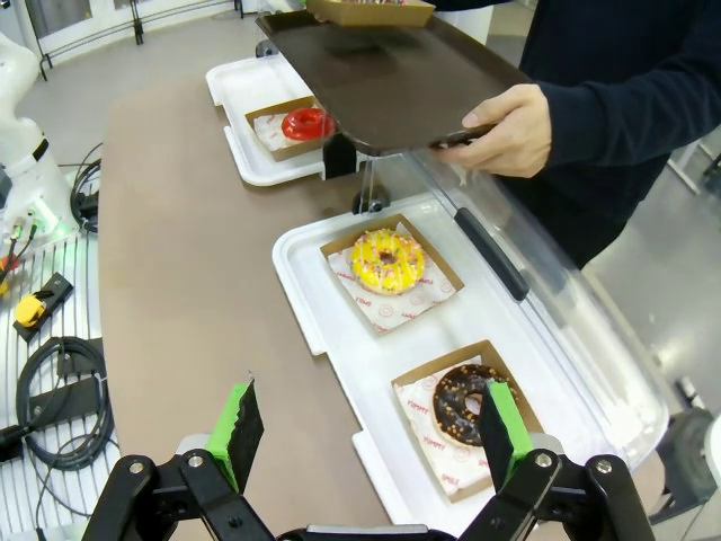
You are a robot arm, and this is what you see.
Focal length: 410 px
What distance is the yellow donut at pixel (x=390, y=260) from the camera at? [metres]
Around 0.509 metres.
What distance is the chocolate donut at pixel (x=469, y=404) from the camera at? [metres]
Around 0.410 metres.
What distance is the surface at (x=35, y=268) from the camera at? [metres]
Around 0.676 metres.
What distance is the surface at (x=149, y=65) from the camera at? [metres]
Around 2.641 metres.
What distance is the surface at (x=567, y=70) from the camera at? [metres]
Around 0.488 metres.
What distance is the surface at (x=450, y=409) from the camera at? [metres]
Around 0.405 metres.
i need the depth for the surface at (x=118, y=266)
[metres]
Around 0.520 metres.
